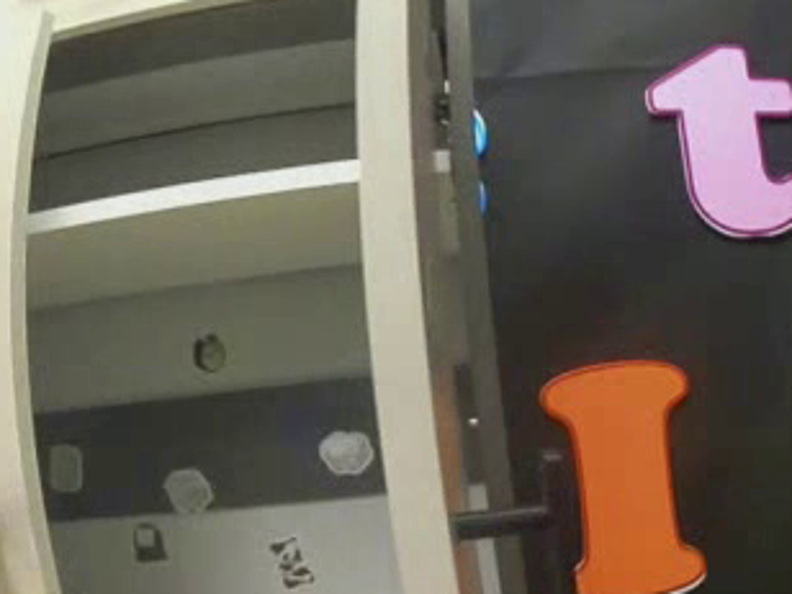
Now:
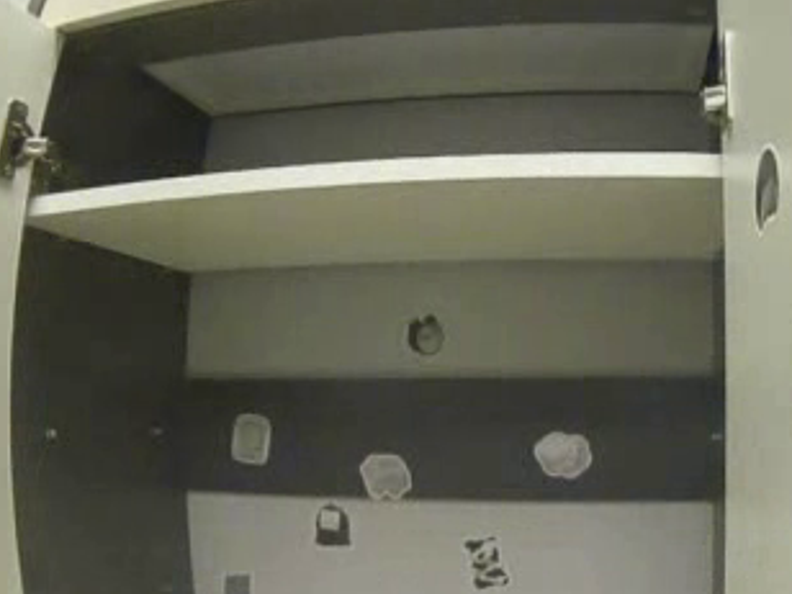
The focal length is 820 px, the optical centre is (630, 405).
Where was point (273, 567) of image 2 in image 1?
[102, 587]
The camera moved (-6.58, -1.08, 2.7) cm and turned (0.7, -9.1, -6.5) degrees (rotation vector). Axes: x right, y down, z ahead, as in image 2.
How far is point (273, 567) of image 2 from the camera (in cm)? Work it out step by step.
Match in image 1: (102, 587)
Lens distortion: too large to triangulate
Estimated depth ≈ 52.3 cm
